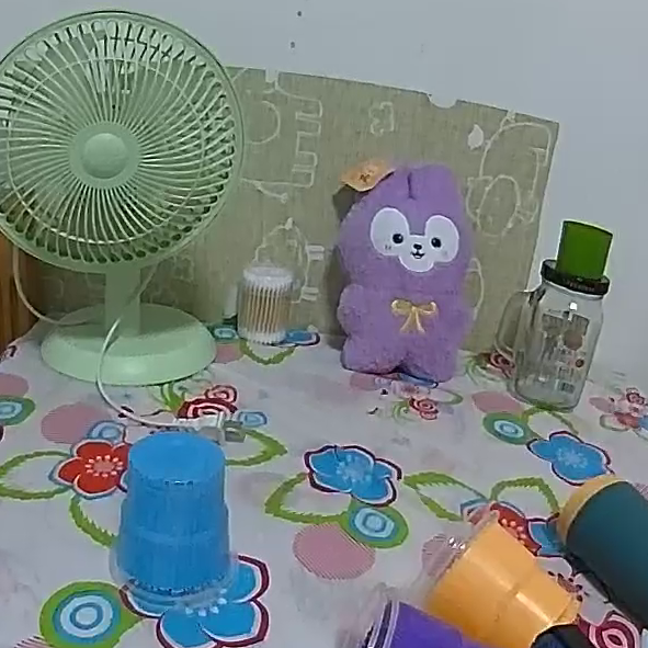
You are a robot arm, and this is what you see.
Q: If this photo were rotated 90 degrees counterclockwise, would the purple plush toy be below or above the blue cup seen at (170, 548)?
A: Above
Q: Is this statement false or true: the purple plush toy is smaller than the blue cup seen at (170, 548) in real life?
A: False
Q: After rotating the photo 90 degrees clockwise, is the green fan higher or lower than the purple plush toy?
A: Higher
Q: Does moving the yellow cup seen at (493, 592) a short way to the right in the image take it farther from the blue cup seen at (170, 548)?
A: Yes
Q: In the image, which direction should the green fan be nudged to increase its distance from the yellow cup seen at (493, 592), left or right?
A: Left
